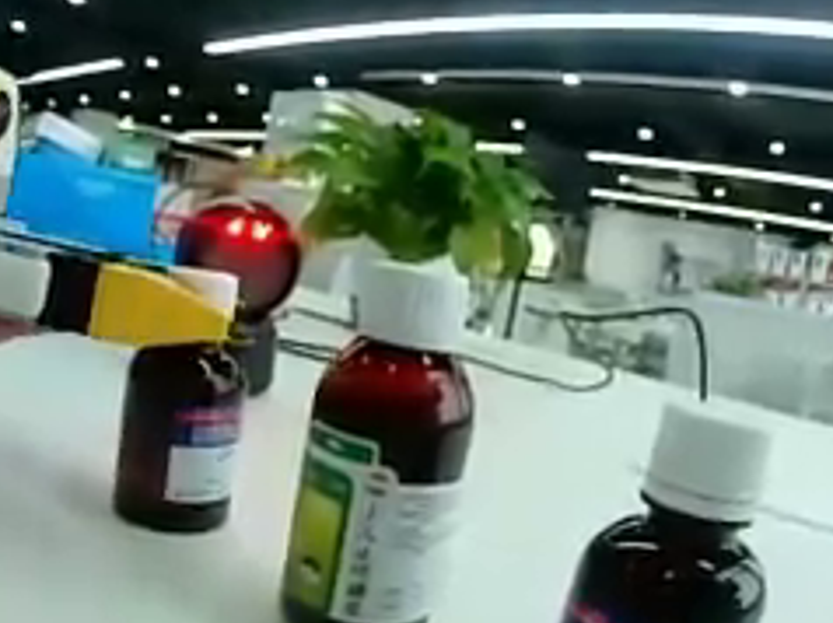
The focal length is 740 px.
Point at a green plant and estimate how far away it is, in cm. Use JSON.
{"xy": [411, 190], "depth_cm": 92.1}
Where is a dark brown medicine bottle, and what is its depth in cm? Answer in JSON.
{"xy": [390, 428], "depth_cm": 19.7}
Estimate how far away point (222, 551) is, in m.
0.26
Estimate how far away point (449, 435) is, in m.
0.20
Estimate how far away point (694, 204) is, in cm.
478.1
